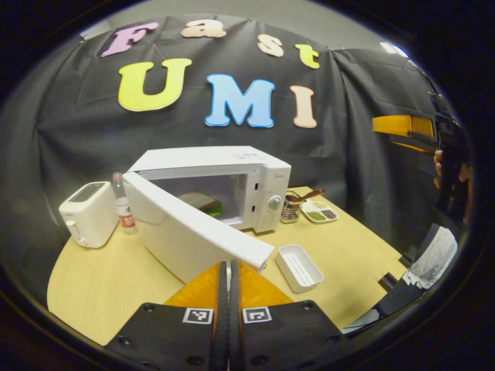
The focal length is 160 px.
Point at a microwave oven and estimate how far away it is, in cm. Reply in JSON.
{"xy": [228, 186], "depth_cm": 64.3}
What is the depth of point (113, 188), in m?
0.438
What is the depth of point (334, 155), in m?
0.909
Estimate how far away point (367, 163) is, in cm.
75.1
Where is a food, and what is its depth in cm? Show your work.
Pixel: (205, 204)
Endpoints: (185, 193), (221, 211)
Apparent size = sqrt((221 - 185)**2 + (211 - 193)**2) = 40 px
Real size ~ 15.1 cm
Distance = focal length * real size / apparent size = 160 * 15.1 / 40 = 60.4 cm
